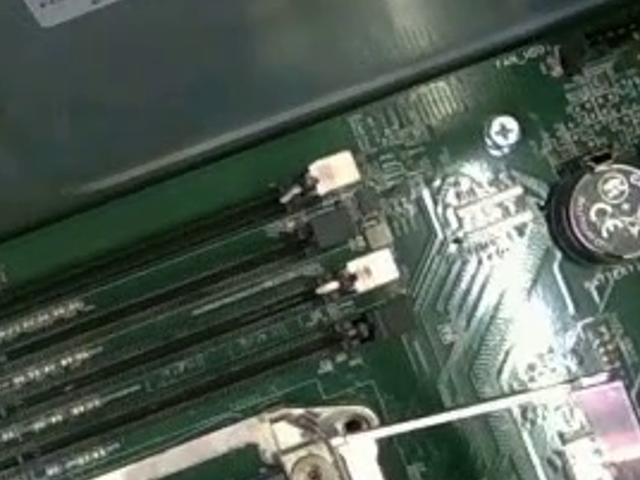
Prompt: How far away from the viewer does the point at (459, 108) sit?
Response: Maybe 0.210 meters.

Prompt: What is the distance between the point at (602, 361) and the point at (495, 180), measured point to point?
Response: About 0.044 meters.

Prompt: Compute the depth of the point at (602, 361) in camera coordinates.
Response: Depth: 0.207 meters.

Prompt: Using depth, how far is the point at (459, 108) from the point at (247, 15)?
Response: roughly 0.092 meters

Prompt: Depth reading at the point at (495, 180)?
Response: I'd say 0.209 meters.

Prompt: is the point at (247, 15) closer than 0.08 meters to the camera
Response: No

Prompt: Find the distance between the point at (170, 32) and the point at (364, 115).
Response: Around 0.091 meters.

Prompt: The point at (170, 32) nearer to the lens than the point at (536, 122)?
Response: Yes

